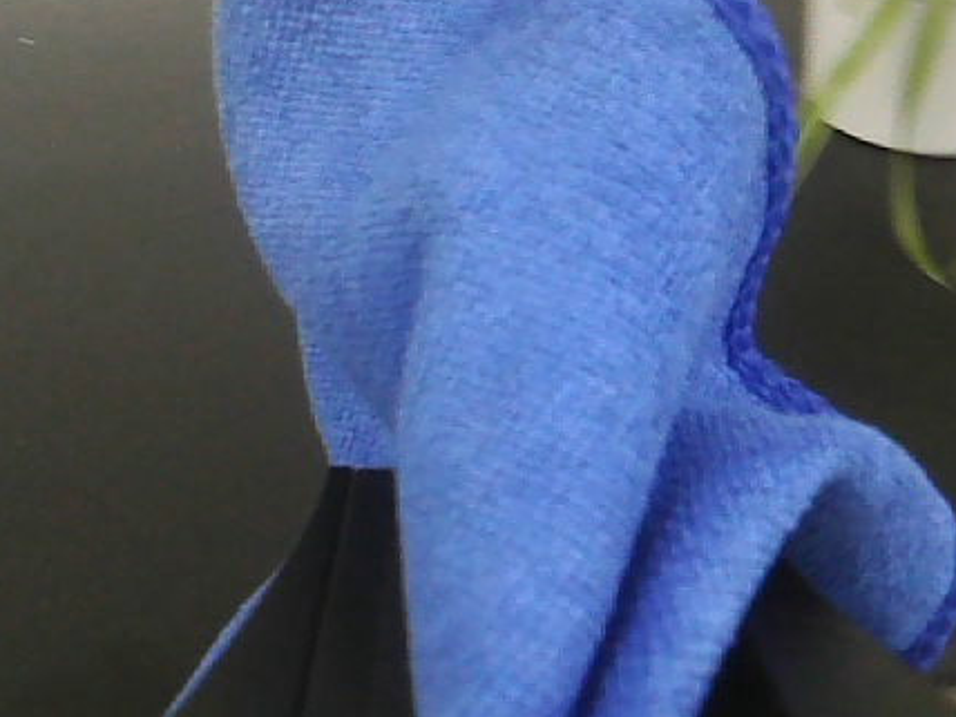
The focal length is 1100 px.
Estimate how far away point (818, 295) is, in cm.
60.1
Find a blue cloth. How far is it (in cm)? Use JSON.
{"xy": [508, 123], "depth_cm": 9.8}
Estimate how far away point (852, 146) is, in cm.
74.0
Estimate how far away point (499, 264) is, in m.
0.094
